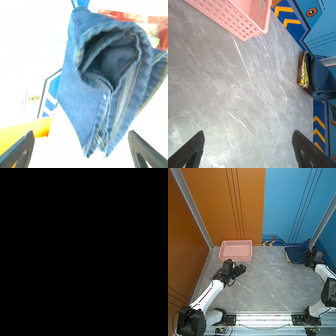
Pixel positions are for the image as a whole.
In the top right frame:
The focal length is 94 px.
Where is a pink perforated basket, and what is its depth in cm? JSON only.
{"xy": [229, 21], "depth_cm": 22.5}
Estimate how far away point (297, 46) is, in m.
0.571
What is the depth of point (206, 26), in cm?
22.5
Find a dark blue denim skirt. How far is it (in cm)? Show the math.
Position in the image: (322, 78)
Opposite edges: (305, 59), (330, 100)
Size in the image = sqrt((330 - 305)^2 + (100 - 59)^2) = 48 px
Actual size ≈ 26.5 cm
Distance from the camera = focal length * actual size / size in the image = 94 * 26.5 / 48 = 51.9 cm
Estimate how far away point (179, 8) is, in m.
0.194
